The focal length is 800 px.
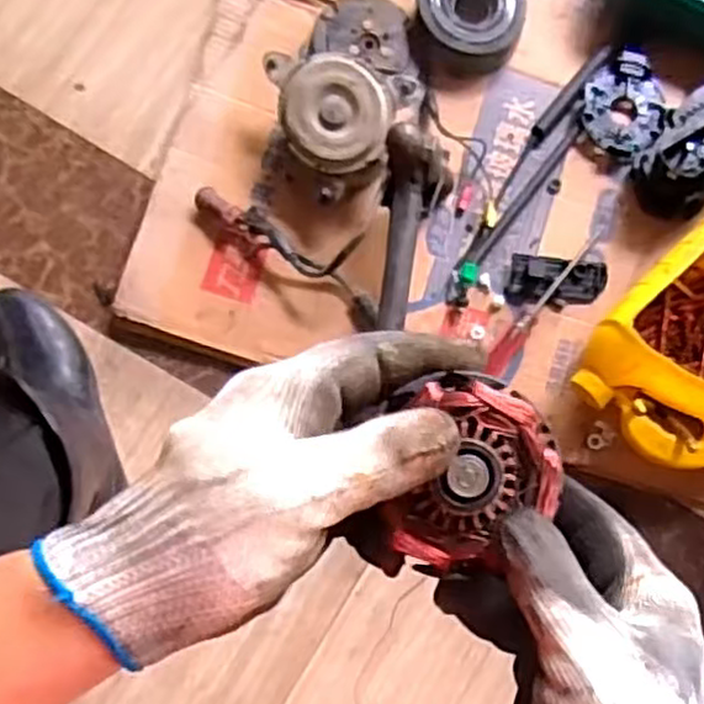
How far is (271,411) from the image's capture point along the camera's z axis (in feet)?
0.958

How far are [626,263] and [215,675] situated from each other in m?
0.573

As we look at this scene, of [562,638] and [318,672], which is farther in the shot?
[318,672]

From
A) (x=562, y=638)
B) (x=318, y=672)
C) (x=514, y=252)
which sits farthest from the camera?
(x=514, y=252)

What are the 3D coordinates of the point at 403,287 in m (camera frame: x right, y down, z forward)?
(0.054, -0.053, 0.767)

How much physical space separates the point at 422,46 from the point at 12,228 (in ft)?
1.430

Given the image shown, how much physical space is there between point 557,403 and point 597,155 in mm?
255

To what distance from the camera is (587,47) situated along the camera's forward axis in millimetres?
881

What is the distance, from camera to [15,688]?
0.272 metres

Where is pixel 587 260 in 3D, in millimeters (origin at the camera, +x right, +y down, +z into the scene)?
(240, -89, 806)

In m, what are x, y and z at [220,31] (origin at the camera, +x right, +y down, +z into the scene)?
(-0.113, -0.299, 0.910)

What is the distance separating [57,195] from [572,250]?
500mm

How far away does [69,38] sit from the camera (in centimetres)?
93.2

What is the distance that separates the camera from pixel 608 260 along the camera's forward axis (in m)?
0.814

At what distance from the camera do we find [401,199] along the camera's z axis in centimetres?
77.1

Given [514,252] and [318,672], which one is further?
[514,252]

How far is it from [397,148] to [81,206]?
0.326 metres

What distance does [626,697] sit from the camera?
9.37 inches

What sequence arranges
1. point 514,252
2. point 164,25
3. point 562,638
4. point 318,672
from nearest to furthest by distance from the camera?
point 562,638
point 318,672
point 514,252
point 164,25

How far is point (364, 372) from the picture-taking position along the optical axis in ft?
1.006

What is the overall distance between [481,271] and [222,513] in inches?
23.48

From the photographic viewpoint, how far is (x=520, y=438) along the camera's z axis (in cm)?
29.6
